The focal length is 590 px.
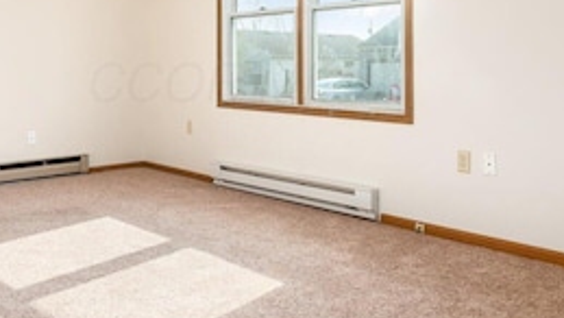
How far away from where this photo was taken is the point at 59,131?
5.09 meters

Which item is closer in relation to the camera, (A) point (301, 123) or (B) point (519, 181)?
(B) point (519, 181)

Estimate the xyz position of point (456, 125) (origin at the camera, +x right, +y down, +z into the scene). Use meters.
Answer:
(0.95, -0.21, 3.42)

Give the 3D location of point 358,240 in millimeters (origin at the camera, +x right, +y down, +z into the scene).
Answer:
(398, 428, 3405)

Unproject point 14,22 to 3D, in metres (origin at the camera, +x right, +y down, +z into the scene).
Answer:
(-2.25, -1.14, 4.67)

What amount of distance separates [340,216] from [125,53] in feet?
9.14

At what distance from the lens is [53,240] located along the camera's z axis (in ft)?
10.6

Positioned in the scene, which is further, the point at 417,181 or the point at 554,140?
the point at 417,181

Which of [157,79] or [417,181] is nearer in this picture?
[417,181]

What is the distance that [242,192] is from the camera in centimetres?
456

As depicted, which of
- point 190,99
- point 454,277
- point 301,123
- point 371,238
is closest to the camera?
point 454,277

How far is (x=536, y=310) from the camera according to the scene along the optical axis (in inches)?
99.1

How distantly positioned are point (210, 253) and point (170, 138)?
245 centimetres

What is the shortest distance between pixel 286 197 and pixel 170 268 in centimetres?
154

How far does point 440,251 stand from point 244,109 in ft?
6.58

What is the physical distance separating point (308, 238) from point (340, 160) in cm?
81

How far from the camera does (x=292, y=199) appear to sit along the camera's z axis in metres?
4.23

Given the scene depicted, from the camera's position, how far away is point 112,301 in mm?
2440

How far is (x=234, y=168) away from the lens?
15.2ft

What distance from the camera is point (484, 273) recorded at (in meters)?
2.94

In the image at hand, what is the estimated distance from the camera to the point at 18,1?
4.67 metres

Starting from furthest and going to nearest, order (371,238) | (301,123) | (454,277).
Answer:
(301,123) > (371,238) > (454,277)

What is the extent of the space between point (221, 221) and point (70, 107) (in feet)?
7.31
